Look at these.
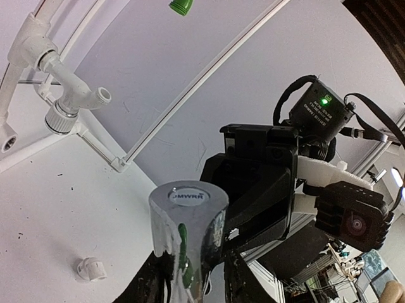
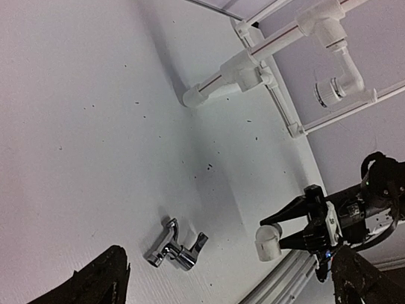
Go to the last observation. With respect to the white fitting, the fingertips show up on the left side of the frame.
